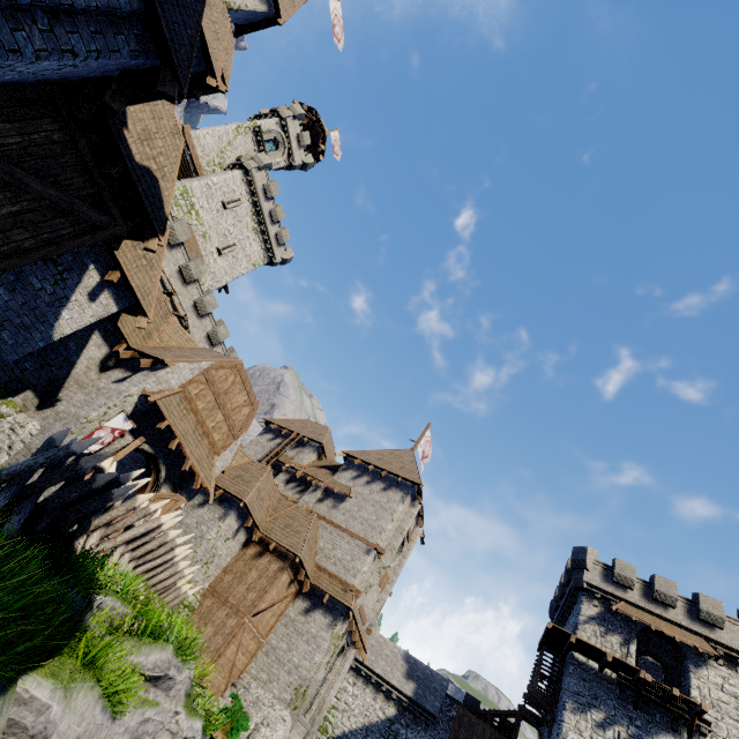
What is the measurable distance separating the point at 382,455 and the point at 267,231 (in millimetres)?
28401

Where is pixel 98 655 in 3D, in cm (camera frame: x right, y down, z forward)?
(-463, 489, 632)

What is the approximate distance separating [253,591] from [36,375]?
14.1 metres

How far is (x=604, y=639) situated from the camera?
83.8 ft

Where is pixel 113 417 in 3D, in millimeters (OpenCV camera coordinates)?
(-9301, 1743, 13438)

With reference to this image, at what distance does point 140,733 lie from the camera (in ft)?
25.1

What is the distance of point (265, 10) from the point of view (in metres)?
21.1

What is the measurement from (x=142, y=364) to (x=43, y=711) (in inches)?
448

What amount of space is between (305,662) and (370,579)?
560 cm

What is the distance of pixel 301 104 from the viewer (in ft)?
157

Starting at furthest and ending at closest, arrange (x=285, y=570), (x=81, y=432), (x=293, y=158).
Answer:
(x=293, y=158)
(x=285, y=570)
(x=81, y=432)

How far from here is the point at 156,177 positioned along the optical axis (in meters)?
10.2

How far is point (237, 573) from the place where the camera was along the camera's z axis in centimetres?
2005

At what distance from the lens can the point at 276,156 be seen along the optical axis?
1740 inches

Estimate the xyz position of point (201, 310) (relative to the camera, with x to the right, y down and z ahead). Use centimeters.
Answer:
(-1422, -503, 3127)

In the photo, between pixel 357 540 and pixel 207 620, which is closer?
pixel 207 620

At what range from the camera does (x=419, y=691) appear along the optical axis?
1181 inches

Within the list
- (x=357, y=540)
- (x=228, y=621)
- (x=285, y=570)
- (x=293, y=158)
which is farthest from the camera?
(x=293, y=158)

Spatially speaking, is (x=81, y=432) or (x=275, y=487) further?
(x=275, y=487)

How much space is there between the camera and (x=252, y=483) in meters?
21.7

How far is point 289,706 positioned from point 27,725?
16.9m

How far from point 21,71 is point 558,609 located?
1760 inches

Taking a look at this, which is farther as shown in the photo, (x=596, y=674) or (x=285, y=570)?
(x=596, y=674)
